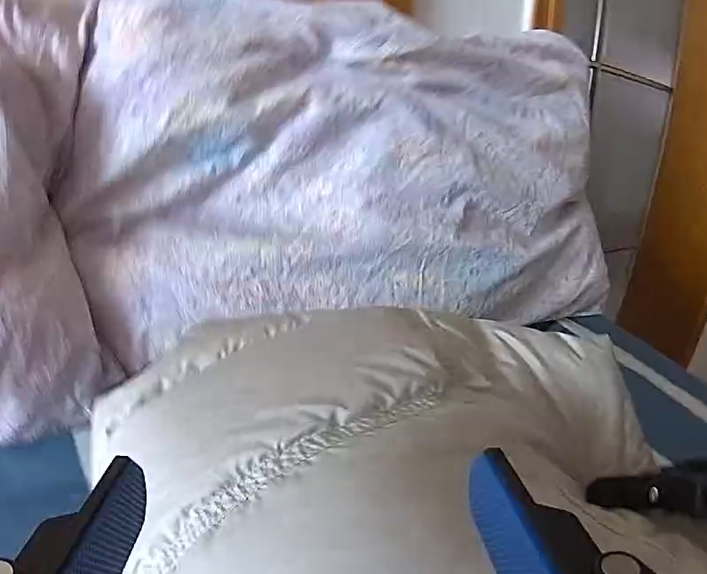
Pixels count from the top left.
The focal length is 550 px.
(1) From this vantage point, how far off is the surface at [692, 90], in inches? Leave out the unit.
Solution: 51.2
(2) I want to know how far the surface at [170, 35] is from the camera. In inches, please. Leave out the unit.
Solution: 14.6
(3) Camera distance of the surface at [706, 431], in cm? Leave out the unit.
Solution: 45.6
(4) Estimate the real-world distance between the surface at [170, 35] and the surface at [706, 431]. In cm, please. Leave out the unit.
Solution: 60.4
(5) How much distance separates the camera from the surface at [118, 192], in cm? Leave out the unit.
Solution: 39.7
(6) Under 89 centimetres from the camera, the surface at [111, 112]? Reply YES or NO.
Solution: YES
